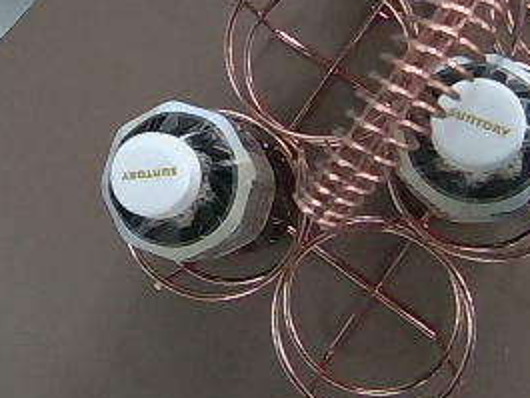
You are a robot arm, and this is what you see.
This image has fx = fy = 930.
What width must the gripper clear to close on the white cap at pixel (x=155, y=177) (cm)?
I'd estimate 3 centimeters.
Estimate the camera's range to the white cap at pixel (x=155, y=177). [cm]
The white cap at pixel (x=155, y=177) sits about 32 centimeters away.
